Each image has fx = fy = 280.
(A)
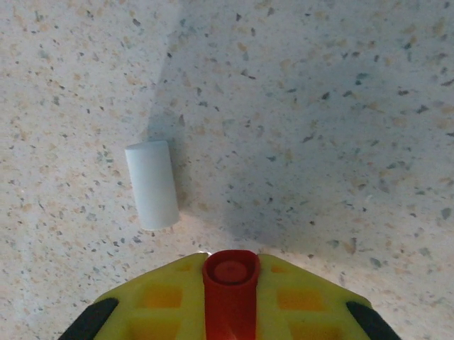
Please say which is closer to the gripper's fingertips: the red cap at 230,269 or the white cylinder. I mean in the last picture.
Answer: red cap
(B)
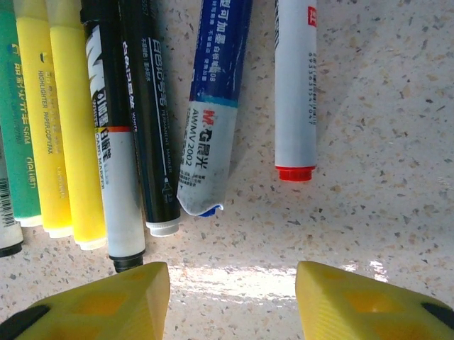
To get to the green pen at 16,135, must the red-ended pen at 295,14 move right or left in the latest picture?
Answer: left
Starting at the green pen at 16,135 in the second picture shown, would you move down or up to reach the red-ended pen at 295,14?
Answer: up
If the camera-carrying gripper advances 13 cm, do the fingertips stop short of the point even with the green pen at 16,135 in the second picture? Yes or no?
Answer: no
